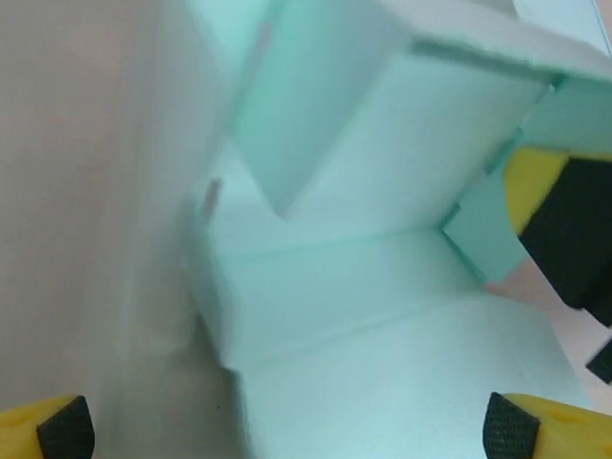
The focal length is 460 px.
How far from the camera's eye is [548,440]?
0.243 feet

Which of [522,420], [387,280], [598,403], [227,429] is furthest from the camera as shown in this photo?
[598,403]

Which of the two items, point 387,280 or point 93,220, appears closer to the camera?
point 93,220

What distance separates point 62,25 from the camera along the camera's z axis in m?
0.151

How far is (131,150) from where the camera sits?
0.153 m

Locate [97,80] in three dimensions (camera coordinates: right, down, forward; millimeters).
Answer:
(-70, -50, 153)

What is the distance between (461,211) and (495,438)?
145 mm

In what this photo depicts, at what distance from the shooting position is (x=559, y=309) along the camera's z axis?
0.989ft

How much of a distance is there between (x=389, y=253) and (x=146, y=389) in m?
0.116

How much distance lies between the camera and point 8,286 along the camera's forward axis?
4.73 inches

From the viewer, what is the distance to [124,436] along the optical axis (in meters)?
0.127

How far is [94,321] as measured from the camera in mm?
131

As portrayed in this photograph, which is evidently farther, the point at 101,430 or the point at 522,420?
the point at 101,430

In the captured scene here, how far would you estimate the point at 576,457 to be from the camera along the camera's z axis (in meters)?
0.067

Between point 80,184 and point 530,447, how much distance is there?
0.135 m

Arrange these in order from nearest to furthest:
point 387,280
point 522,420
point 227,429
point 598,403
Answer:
1. point 522,420
2. point 227,429
3. point 387,280
4. point 598,403

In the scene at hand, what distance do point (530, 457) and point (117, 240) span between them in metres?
0.122

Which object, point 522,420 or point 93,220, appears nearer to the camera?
point 522,420

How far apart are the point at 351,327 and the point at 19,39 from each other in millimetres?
149

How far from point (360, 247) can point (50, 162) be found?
122mm

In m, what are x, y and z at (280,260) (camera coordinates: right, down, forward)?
(-0.010, 0.012, 0.173)

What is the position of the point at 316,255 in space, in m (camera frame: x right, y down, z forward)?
(0.004, 0.010, 0.183)

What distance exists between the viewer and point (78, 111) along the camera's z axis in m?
0.146
